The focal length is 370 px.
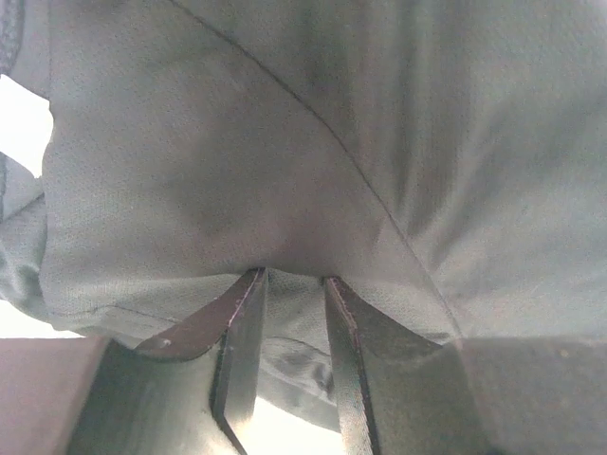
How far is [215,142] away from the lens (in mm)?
115

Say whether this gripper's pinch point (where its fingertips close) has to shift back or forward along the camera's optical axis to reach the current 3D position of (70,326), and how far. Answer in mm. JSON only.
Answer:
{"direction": "forward", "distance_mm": 22}

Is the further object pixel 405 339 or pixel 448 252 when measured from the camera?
pixel 448 252

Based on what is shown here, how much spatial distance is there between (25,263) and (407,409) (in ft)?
0.540

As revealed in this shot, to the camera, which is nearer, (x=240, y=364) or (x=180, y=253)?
(x=240, y=364)

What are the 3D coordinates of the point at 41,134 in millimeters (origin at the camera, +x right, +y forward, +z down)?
(-82, 119, -31)

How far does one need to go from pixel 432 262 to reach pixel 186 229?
3.52 inches

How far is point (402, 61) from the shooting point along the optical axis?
0.330 feet

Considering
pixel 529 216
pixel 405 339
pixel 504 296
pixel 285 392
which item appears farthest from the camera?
pixel 285 392

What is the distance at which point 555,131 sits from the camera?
0.105 metres

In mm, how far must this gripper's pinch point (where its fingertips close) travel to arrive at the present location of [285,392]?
83

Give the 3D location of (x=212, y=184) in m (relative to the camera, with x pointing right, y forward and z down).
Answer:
(-0.027, 0.122, -0.015)

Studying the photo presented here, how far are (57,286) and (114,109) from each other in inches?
3.16

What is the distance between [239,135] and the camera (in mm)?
114

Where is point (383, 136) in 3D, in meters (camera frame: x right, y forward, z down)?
(0.027, 0.114, -0.029)

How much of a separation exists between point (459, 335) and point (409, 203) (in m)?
0.071

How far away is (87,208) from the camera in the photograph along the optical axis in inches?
5.01

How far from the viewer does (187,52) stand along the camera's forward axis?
102mm

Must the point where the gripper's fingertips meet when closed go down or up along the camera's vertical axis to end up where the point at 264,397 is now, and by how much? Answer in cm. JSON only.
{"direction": "down", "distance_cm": 7.3}

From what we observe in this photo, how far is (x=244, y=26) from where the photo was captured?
0.099 m

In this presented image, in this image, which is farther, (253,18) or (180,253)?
(180,253)

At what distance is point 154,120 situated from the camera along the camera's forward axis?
0.111m

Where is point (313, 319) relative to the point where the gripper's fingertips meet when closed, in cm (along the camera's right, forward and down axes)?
(0.9, 0.4, 1.9)

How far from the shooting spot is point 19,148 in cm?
12.3

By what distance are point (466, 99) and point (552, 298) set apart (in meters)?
0.091

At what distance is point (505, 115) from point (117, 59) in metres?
0.110

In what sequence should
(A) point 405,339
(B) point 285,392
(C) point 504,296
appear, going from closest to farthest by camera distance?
(A) point 405,339
(C) point 504,296
(B) point 285,392
